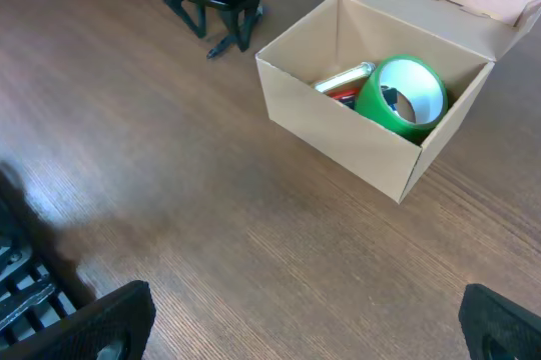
Question: Hey, can you tell whether the gripper is left or right of the box @ (354, 31) in this picture?
a. left
b. right
Answer: a. left

Question: The green tape roll left of the jaws?
a. Yes
b. No
Answer: b. No

